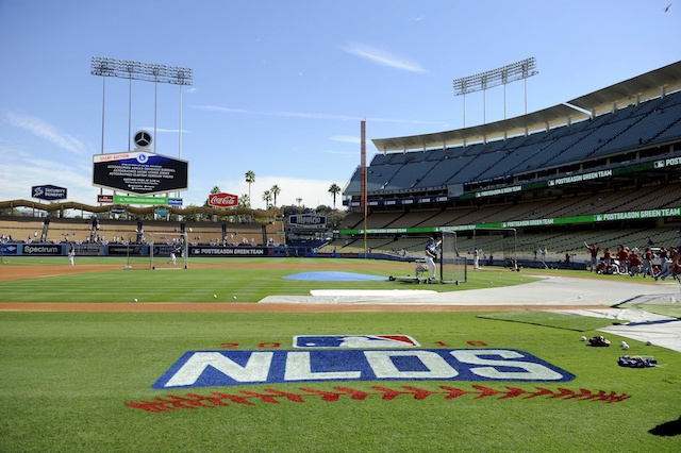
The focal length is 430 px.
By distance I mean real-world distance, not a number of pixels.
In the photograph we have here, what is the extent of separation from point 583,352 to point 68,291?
18.0 m

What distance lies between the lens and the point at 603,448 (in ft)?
12.1

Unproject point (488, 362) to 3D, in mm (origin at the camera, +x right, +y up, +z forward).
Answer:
(2244, -2051, 6488)

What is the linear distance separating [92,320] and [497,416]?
380 inches

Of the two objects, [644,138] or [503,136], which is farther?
[503,136]

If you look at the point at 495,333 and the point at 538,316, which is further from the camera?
the point at 538,316

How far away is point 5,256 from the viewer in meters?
53.9

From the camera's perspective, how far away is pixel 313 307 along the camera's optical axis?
1291 cm

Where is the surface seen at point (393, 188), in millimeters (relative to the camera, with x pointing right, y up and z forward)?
(9779, 7013, 79688)

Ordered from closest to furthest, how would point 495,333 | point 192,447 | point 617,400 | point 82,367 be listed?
point 192,447 < point 617,400 < point 82,367 < point 495,333

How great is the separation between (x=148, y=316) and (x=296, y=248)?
59800 millimetres

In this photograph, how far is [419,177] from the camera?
258 ft

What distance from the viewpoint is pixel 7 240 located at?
6044cm

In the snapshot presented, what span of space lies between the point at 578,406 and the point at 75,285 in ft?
70.0

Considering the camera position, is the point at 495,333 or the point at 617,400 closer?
the point at 617,400

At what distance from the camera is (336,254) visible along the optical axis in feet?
220

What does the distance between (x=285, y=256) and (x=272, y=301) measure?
53.7 meters

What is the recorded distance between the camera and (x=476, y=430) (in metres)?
4.02

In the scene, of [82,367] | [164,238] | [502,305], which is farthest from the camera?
[164,238]

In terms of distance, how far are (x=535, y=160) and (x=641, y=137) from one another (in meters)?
14.9

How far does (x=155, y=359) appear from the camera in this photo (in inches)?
256

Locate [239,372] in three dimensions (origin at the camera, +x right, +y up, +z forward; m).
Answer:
(-1.37, -2.00, 5.86)

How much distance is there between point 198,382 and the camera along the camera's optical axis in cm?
543
